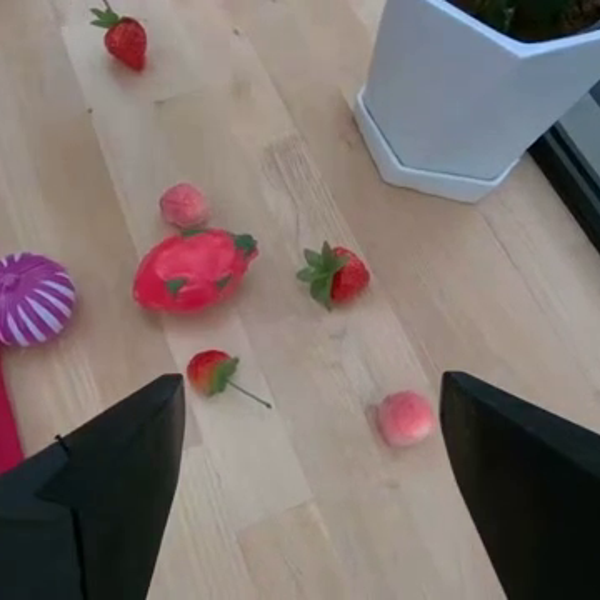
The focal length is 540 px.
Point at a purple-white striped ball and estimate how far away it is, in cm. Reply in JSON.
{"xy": [25, 289], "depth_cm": 29.4}
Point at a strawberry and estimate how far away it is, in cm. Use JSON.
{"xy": [335, 275], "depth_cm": 32.7}
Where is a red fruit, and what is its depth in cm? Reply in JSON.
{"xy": [192, 269], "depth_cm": 30.4}
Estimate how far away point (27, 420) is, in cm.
30.5
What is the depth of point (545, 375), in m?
0.34
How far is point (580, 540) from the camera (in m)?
0.07
